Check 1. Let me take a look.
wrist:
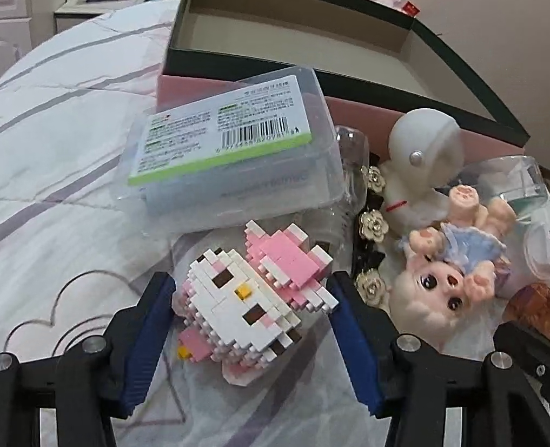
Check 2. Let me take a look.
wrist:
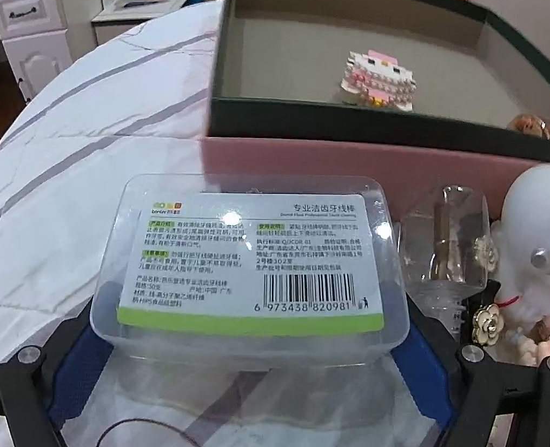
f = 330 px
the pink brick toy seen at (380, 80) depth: 165 mm.
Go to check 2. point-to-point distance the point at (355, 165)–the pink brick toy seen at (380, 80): 82 mm.
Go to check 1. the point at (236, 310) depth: 103 mm.
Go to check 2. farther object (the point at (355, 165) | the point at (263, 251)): The point at (355, 165).
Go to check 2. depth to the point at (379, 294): 88 mm.
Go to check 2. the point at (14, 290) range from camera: 100 mm.
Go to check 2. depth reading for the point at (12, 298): 99 mm.
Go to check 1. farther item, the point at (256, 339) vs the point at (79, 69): The point at (79, 69).
